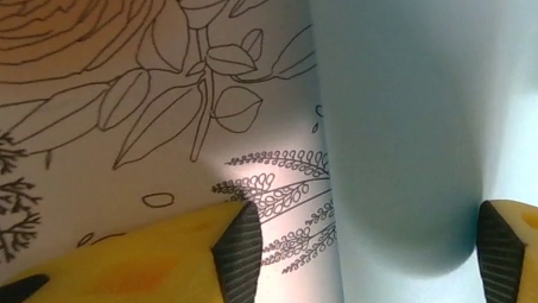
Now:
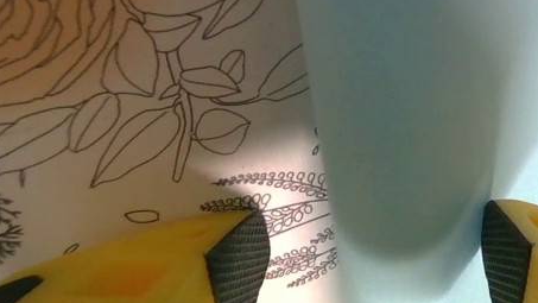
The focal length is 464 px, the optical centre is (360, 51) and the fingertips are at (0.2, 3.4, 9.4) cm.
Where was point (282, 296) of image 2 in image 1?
[278, 282]
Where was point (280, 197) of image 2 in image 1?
[283, 177]
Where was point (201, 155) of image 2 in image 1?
[217, 133]
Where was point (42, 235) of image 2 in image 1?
[58, 224]
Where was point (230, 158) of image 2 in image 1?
[243, 137]
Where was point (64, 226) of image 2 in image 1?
[82, 213]
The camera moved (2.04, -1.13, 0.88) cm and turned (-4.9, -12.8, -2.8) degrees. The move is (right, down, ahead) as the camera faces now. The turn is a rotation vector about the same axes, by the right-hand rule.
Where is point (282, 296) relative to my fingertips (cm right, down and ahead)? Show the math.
In image 1: (278, 282)
Lens distortion: small
With the camera's turn undone = (278, 282) rotated by (4.9, 12.8, 2.8) degrees = (374, 230)
Parallax in x = 374 - 282 = 92 px
Pixels from centre = 374 - 360 = 14 px
Depth = (focal length × move right - pixels from centre × move ahead) / parallax = (464 × 2.04 - 14 × 0.88) / 92 = (946.56 - 12.32) / 92 = 934.24 / 92 = 10.2 cm
Right of the camera = (x - centre x) × depth / focal length = (282 - 360) × 10.2 / 464 = -1.7 cm
Down from the camera = (y - centre y) × depth / focal length = (296 - 51) × 10.2 / 464 = 5.4 cm
From the fingertips = (right, down, depth) - fingertips = (-1.7, 5.4, 10.2) - (0.2, 3.4, 9.4) = (-1.9, 2.0, 0.8) cm
Between the fingers? no
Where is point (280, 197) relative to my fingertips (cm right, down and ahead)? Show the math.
In image 1: (283, 177)
Lens distortion: small
With the camera's turn undone = (283, 177) rotated by (4.9, 12.8, 2.8) degrees = (383, 133)
Parallax in x = 383 - 280 = 103 px
Pixels from centre = 383 - 360 = 23 px
Depth = (focal length × move right - pixels from centre × move ahead) / parallax = (464 × 2.04 - 23 × 0.88) / 103 = (946.56 - 20.24) / 103 = 926.32 / 103 = 9.0 cm
Right of the camera = (x - centre x) × depth / focal length = (280 - 360) × 9.0 / 464 = -1.6 cm
Down from the camera = (y - centre y) × depth / focal length = (197 - 51) × 9.0 / 464 = 2.8 cm
From the fingertips = (right, down, depth) - fingertips = (-1.6, 2.8, 9.0) - (0.2, 3.4, 9.4) = (-1.8, -0.6, -0.4) cm
Between the fingers? yes
